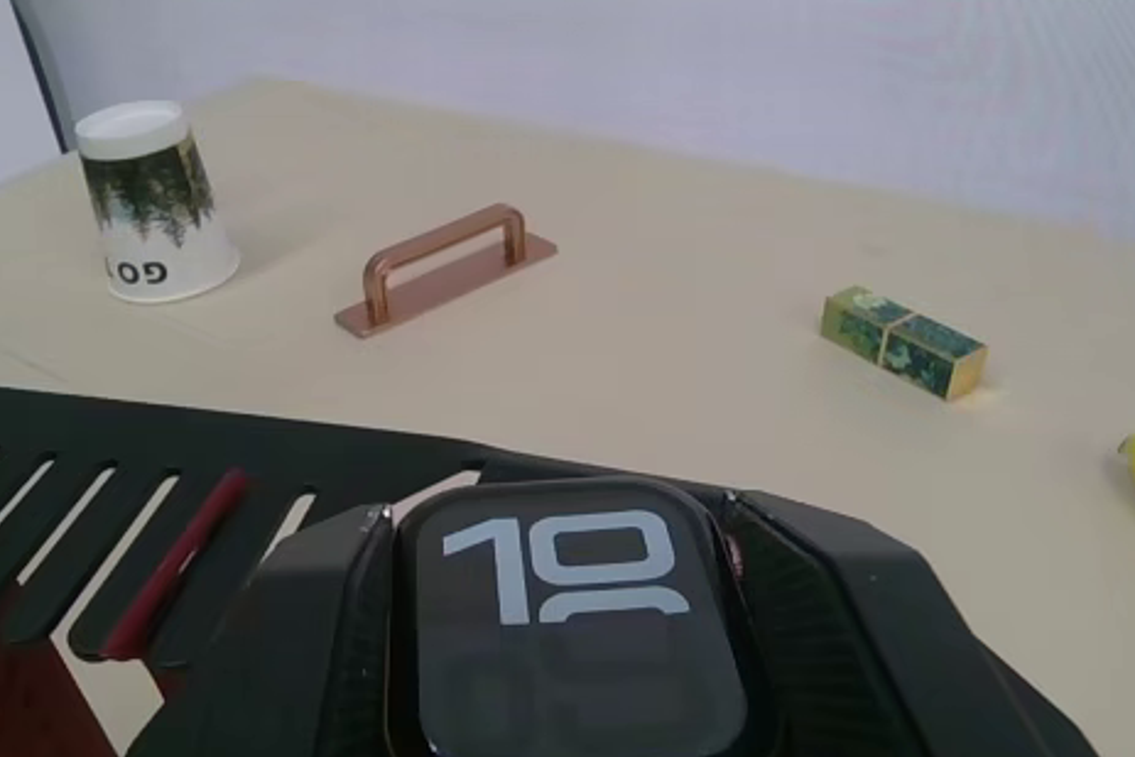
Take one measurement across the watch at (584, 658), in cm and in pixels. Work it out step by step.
True size ≈ 3.2 cm
Edges: (387, 670), (754, 648)
Size in pixels = √((754 - 387)² + (670 - 648)²) = 368 px
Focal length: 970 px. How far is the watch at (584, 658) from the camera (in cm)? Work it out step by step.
Distance from the camera = focal length · true size / size in pixels = 970 · 3.2 / 368 = 8.4 cm
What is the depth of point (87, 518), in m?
0.125
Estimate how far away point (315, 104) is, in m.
0.783
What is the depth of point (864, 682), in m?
0.066
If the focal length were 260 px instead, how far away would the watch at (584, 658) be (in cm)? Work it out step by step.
Distance from the camera = focal length · true size / size in pixels = 260 · 3.2 / 368 = 2.3 cm
